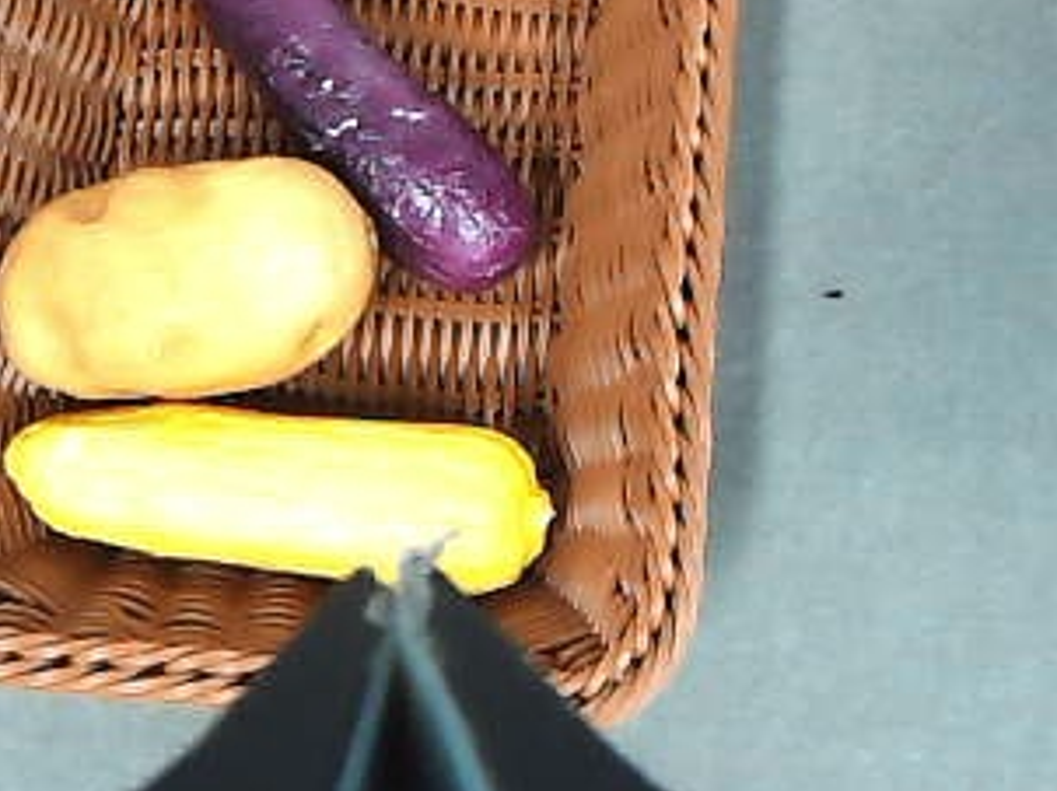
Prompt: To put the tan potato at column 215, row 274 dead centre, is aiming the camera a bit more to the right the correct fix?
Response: no

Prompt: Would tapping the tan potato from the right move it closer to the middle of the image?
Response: no

